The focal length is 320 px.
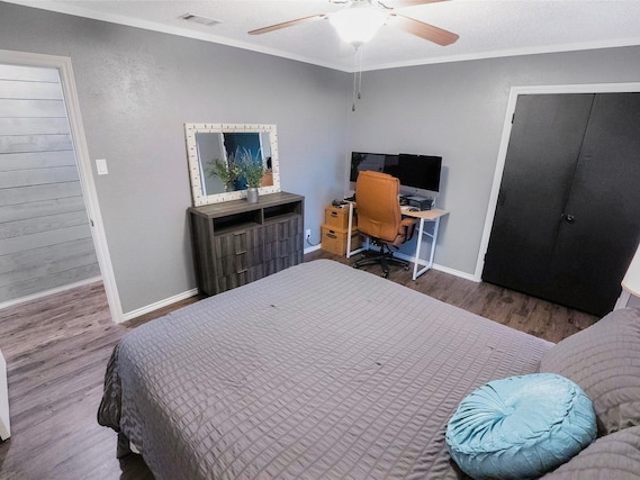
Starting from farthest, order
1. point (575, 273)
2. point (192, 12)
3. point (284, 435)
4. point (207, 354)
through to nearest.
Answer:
point (575, 273), point (192, 12), point (207, 354), point (284, 435)

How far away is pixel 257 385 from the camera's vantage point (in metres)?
1.23

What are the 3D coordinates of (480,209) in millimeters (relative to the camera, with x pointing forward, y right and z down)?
(3343, 1688, -318)

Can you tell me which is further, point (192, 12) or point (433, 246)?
point (433, 246)

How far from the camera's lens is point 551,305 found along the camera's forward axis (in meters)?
3.07

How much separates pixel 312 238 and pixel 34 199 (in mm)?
2874

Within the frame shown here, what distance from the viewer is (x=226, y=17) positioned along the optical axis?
2180 millimetres

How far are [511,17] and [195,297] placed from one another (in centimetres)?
329

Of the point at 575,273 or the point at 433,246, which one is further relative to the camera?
the point at 433,246

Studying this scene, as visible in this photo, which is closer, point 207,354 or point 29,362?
point 207,354

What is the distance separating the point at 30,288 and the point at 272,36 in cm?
320

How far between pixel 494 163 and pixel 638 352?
2.46m

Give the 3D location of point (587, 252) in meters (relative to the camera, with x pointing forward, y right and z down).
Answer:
(2.81, 2.36, 0.11)

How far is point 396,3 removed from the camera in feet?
4.29

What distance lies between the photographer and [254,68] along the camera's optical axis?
9.90 feet

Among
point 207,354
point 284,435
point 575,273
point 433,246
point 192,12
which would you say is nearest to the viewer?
point 284,435

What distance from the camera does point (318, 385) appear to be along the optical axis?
48.9 inches

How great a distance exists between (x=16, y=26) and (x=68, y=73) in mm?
300

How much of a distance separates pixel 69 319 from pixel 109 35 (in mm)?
2257

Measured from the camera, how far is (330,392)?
3.96 ft

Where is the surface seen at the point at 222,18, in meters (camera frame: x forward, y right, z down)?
(2.20, -0.69, -1.55)

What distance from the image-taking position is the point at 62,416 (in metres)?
1.79

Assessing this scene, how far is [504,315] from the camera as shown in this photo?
114 inches
